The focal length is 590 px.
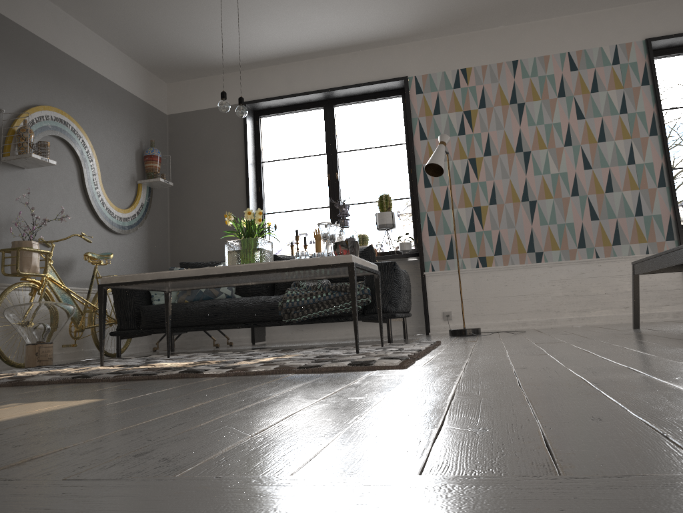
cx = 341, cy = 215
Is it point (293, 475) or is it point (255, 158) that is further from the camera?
point (255, 158)

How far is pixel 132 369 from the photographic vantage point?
9.20 feet

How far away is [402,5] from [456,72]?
0.97m

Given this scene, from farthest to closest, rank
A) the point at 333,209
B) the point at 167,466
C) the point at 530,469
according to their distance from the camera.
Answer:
the point at 333,209
the point at 167,466
the point at 530,469

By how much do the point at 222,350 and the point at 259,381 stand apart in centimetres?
323

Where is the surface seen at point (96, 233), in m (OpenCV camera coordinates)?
(-2.20, 0.16, 5.29)

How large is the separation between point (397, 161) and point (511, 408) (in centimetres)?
3722

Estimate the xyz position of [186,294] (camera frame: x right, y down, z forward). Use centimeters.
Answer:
(-127, 65, 484)

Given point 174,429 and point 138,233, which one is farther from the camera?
point 138,233

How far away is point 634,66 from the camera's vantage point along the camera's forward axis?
221 inches

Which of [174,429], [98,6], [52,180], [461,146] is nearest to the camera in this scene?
[174,429]

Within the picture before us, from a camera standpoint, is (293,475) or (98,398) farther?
(98,398)

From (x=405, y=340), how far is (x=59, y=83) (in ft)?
11.8

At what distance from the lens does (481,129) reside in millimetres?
5860

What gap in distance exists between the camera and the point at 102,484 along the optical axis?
0.75 meters

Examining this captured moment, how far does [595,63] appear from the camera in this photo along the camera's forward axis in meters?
5.69

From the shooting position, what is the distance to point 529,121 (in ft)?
18.9

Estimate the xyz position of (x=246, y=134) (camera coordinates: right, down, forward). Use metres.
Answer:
(-1.04, -0.89, 6.43)

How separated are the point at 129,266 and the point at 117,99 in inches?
64.9

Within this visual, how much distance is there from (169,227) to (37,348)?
2769mm

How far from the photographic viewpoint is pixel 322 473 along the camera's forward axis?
73 cm

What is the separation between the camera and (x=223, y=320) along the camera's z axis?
4378 millimetres

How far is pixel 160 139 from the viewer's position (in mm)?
6549
